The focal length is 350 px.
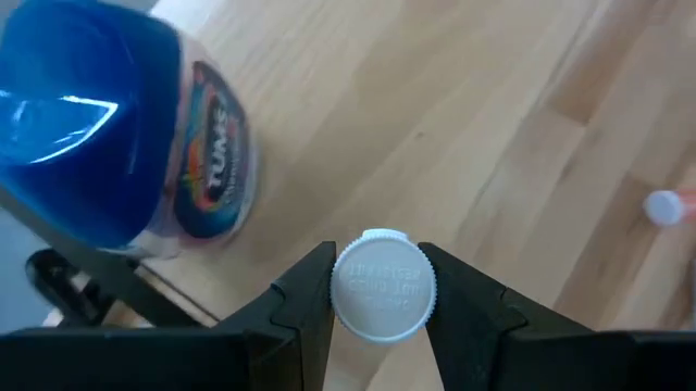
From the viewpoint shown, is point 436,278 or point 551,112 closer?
point 436,278

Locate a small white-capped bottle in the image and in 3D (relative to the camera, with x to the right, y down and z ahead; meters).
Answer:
(382,285), at (0.008, 0.021, 0.086)

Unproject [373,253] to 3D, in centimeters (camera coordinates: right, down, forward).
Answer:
(0.6, 1.4, 8.6)

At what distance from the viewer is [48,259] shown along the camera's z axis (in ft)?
0.970

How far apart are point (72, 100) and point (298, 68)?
0.107 meters

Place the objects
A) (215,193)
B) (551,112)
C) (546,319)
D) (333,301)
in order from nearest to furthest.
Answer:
(546,319), (333,301), (215,193), (551,112)

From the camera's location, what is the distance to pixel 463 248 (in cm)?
29.3

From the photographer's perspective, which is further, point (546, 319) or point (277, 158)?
point (277, 158)

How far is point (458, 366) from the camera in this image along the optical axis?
0.249 feet

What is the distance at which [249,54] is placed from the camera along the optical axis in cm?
17.5

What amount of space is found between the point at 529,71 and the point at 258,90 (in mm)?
128

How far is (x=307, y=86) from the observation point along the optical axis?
6.67 inches

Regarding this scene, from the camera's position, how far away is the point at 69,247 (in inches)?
5.16

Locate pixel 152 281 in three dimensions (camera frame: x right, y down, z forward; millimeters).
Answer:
(-89, 38, 157)

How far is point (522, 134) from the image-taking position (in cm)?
30.5

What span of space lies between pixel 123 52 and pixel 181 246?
59mm

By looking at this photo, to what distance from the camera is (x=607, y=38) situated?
1.028 feet

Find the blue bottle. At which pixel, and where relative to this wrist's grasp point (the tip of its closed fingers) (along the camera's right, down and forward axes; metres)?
(103, 129), offset (-0.066, -0.035, -0.030)

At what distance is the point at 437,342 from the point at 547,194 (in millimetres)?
255
